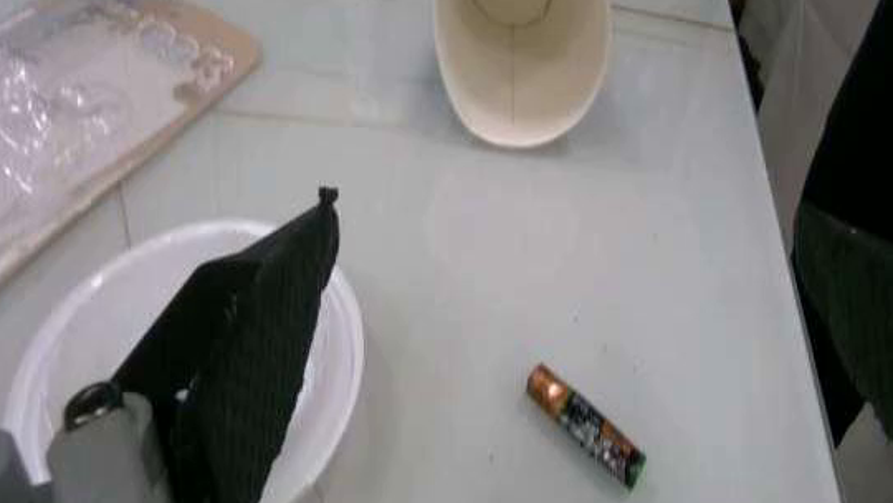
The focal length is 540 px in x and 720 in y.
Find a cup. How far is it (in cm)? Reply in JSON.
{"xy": [505, 58], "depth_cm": 28.8}
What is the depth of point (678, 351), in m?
0.225
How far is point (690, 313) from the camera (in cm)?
23.9
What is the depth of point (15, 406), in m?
0.168
